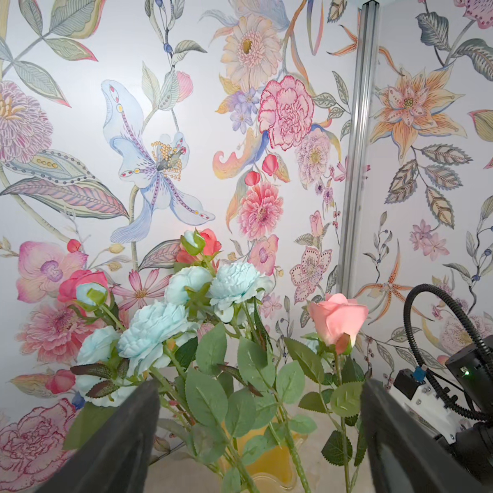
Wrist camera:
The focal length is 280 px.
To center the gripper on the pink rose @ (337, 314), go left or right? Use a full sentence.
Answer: To center on the pink rose @ (337, 314), the arm must translate right.
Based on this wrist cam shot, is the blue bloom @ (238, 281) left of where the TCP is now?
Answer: Yep.
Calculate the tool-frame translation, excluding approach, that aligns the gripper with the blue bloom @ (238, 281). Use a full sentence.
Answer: Move the gripper 2.4 cm to the left and 8.2 cm down.
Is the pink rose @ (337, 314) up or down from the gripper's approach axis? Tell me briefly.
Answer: It's down in the gripper's frame.
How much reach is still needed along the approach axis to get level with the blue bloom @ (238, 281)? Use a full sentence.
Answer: The forward offset of the blue bloom @ (238, 281) from the gripper's fingertips along the approach axis is 18.3 cm.
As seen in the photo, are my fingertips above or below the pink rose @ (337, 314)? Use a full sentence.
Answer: The fingertips appear below the pink rose @ (337, 314) in the photo.
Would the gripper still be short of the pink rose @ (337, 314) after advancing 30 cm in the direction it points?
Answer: Nope.
